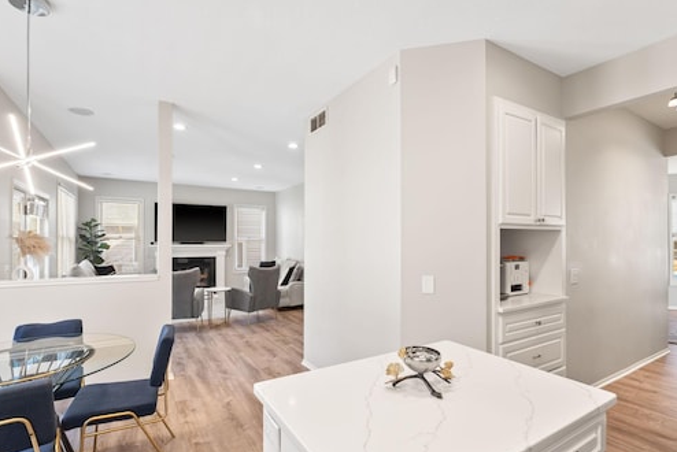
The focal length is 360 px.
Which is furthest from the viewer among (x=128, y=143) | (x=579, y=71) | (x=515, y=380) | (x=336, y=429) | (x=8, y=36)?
(x=128, y=143)

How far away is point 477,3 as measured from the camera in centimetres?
212

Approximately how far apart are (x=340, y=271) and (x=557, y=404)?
7.51ft

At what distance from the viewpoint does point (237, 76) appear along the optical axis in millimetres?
3060

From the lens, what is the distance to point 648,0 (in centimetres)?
208

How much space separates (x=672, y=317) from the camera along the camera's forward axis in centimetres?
621

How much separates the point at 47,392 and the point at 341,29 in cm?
247

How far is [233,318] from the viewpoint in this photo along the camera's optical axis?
6.54 m

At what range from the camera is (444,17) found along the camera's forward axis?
2251 millimetres

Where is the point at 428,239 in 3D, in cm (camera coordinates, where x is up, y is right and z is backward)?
(-9, 64, -258)

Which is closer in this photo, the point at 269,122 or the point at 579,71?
the point at 579,71

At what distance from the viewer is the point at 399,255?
2.63m

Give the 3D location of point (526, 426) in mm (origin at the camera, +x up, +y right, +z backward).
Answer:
(-590, 554, -1054)

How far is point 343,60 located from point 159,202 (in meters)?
2.19

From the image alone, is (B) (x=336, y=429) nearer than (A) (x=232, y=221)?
Yes

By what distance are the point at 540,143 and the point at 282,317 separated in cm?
513

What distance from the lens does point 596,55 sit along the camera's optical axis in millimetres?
2682

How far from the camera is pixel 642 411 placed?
286 cm

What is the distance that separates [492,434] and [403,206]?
177 centimetres

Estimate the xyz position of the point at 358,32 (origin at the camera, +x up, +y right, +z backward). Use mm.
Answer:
(1265, 131, -2412)

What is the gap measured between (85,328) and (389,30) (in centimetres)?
351

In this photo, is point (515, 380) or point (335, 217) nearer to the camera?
point (515, 380)

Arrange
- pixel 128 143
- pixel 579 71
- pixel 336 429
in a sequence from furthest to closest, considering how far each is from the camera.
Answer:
1. pixel 128 143
2. pixel 579 71
3. pixel 336 429
